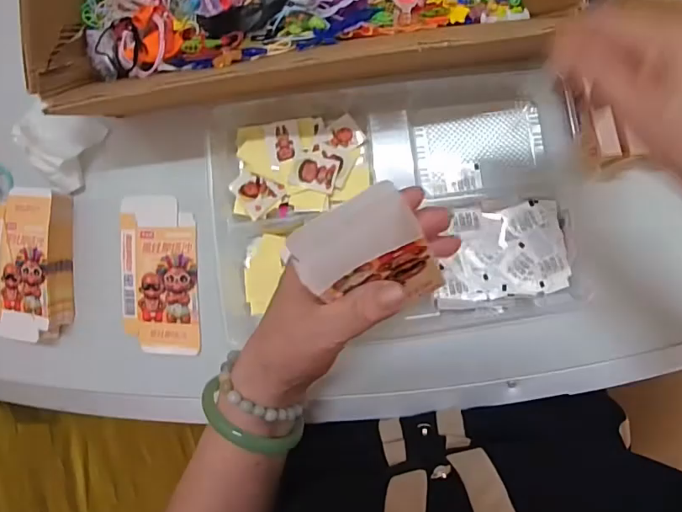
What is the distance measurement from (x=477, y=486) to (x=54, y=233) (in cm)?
42.5

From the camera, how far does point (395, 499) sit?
11.65 inches

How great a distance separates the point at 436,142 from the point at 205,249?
0.769ft

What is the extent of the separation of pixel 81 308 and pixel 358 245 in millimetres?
361

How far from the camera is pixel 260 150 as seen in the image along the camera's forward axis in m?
0.44

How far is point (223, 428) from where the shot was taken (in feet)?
1.13

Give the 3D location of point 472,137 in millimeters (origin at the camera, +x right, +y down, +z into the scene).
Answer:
(118, -107, 450)

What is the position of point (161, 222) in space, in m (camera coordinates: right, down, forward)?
(-0.173, -0.027, 0.477)

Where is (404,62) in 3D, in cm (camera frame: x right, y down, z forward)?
(4.1, -13.0, 33.1)

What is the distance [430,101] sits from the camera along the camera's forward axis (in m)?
0.45

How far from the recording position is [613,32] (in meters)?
0.21

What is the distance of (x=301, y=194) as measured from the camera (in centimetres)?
44.3

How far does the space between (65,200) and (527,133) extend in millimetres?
465

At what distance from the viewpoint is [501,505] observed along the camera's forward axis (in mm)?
278

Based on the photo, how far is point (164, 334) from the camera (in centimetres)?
47.4

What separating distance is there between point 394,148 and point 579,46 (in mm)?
207

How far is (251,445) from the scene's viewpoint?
346 mm
